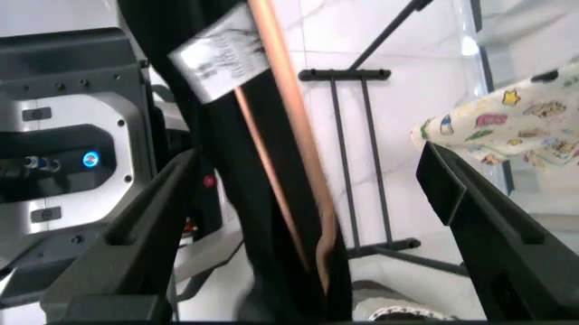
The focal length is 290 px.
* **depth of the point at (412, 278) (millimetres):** 1175
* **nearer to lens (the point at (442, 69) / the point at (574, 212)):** point at (574, 212)
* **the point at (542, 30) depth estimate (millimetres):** 1190
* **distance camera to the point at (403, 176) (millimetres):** 1228
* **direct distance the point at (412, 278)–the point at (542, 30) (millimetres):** 1157
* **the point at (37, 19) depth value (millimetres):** 301
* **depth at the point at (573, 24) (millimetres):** 1087
